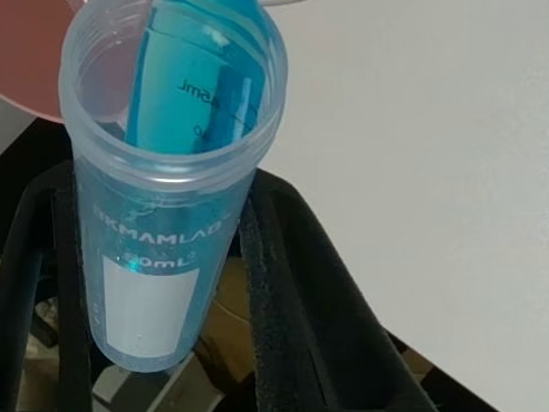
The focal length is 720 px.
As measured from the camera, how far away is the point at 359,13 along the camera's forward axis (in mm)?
273

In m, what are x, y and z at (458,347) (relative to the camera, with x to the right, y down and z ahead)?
(0.090, 0.073, 0.399)

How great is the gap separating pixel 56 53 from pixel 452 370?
270mm

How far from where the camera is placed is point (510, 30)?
9.89 inches

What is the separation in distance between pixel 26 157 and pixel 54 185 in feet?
3.393

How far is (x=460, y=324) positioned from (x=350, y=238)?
0.067m

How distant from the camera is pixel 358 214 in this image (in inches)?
14.20

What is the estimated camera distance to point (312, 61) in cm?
30.2

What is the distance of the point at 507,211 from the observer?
1.021 ft

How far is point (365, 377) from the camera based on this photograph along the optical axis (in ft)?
0.290

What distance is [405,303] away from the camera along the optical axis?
1.297ft

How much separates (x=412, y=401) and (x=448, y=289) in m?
0.292

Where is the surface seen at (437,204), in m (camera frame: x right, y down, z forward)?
(0.066, 0.000, 0.328)

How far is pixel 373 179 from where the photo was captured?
0.336m

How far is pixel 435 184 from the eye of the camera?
1.047ft

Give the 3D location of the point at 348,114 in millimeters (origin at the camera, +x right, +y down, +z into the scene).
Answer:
(29, -38, 314)
